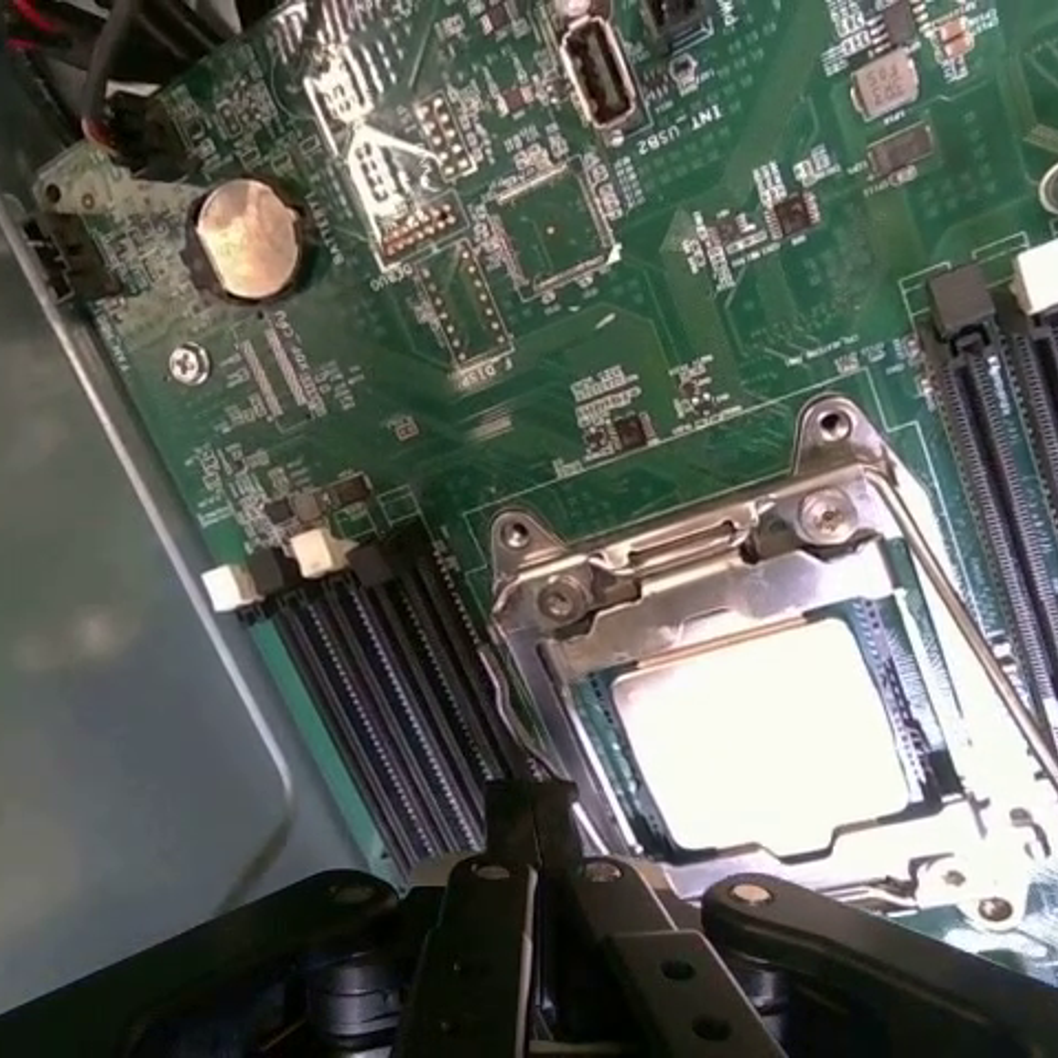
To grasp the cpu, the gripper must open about 0.043 meters.
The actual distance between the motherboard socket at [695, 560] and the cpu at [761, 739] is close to 0.034 meters.
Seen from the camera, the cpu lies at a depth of 0.151 meters.
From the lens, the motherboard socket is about 0.146 meters away.
